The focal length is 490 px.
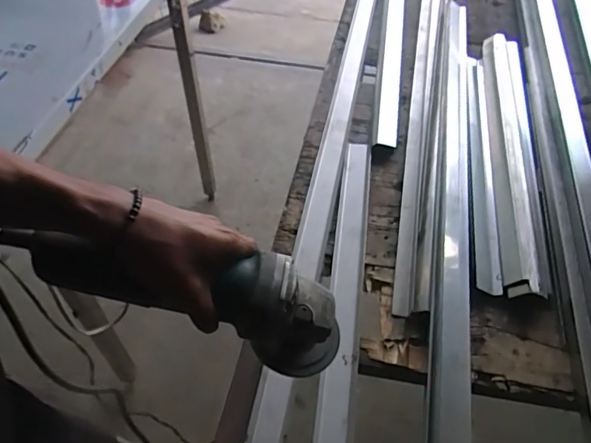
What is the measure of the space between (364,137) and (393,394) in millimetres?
847

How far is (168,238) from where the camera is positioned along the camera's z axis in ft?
1.260

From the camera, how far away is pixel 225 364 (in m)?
1.425

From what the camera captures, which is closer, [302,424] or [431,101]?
[431,101]

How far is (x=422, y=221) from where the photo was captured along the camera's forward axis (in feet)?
2.346

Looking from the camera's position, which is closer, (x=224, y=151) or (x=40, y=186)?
(x=40, y=186)

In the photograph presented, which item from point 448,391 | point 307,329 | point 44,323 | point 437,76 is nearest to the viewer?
point 307,329

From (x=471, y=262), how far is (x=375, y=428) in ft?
2.862

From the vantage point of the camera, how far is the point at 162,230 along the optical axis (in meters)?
0.384

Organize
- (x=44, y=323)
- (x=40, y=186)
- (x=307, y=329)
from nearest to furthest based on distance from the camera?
(x=40, y=186) < (x=307, y=329) < (x=44, y=323)

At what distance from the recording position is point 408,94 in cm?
90.4

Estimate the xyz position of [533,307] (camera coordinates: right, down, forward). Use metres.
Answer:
(0.300, 0.108, 0.611)

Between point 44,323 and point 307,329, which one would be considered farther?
point 44,323

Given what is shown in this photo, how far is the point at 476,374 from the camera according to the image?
0.567m

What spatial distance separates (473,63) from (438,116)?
8.43 inches

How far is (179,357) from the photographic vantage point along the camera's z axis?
1.430 m

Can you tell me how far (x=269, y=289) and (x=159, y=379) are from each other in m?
1.110

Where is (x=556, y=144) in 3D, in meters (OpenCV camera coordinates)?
(0.436, -0.128, 0.809)

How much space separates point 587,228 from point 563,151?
0.496 feet

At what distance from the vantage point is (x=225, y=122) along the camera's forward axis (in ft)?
6.871

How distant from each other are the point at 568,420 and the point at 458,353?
3.109 feet

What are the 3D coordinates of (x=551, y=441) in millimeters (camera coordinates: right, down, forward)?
(671, 575, 1267)

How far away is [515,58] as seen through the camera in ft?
3.161
